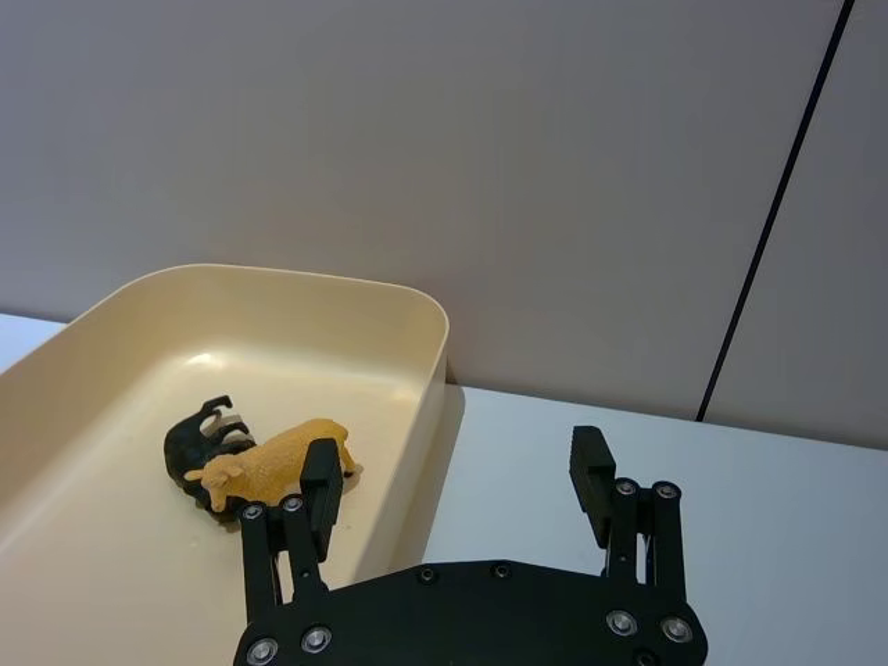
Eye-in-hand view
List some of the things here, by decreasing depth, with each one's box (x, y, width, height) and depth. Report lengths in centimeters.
black toy animal: [164, 395, 91, 127], 34.3 cm
beige plastic bin: [0, 265, 448, 401], 31.3 cm

